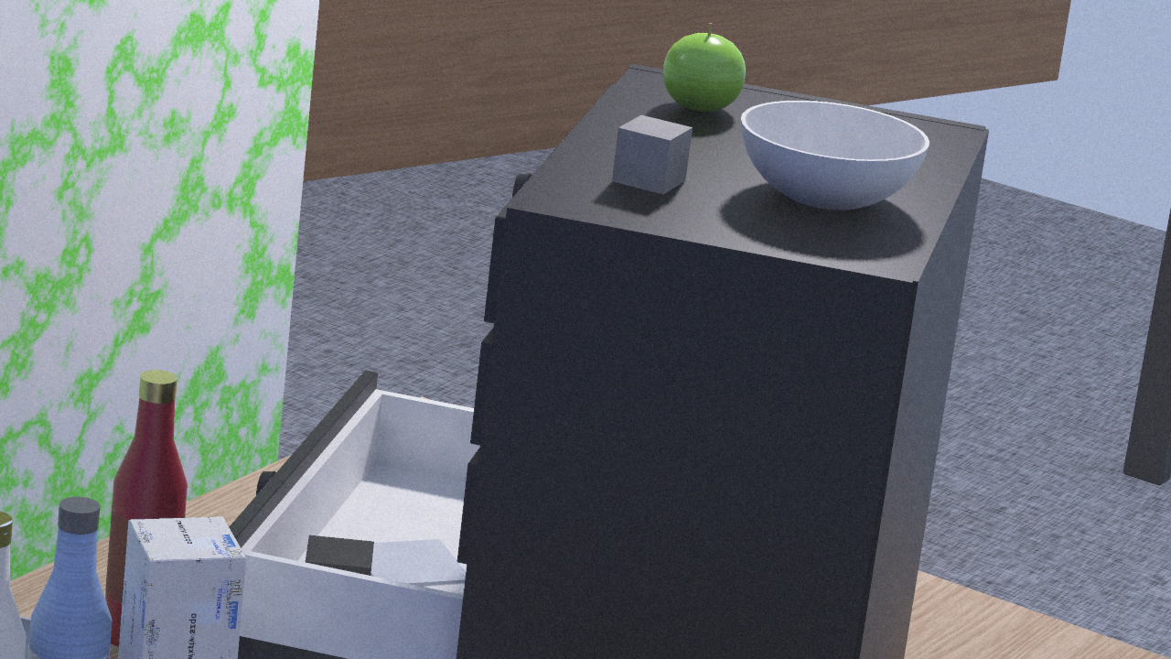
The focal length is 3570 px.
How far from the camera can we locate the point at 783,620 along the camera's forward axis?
260.7 centimetres

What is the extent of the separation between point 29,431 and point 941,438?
2953 mm

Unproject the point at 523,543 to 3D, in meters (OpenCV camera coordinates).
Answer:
(-0.046, 0.158, 2.635)

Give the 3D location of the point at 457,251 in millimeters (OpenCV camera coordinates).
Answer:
(-237, -145, 6630)

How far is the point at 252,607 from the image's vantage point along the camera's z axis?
272.6 cm

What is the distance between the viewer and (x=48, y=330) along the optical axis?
10.732 ft

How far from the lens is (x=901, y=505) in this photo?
107.13 inches

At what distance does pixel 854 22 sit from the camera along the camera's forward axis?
7711 millimetres

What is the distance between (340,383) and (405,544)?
3.041 meters

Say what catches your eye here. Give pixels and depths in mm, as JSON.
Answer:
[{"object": "cube", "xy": [651, 154], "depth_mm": 2618}, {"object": "tile", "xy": [416, 563], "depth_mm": 2884}]

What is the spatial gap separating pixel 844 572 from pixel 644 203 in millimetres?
304

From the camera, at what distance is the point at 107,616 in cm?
265.7

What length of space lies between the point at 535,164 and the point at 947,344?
170.78 inches

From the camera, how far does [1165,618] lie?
5436 mm

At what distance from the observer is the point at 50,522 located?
335.8 cm

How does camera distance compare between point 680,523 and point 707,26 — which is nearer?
point 680,523

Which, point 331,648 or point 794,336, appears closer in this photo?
point 794,336

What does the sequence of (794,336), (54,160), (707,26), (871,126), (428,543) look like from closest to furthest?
(794,336)
(871,126)
(428,543)
(54,160)
(707,26)
